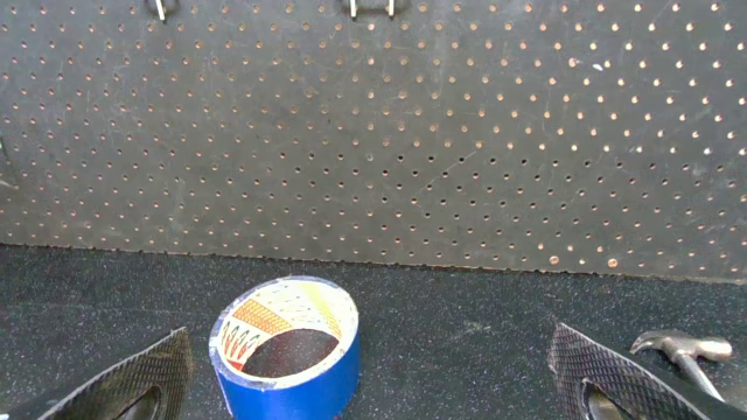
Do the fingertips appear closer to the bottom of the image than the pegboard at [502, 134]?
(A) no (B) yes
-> (B) yes
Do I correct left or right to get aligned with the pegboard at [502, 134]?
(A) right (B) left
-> (A) right
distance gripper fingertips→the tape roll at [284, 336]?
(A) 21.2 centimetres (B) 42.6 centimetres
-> (A) 21.2 centimetres
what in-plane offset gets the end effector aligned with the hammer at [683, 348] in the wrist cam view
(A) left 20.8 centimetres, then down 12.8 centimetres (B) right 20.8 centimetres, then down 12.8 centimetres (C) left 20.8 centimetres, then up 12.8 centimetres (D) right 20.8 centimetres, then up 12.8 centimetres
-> (B) right 20.8 centimetres, then down 12.8 centimetres
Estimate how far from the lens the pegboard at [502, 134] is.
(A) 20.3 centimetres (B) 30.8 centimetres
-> (B) 30.8 centimetres
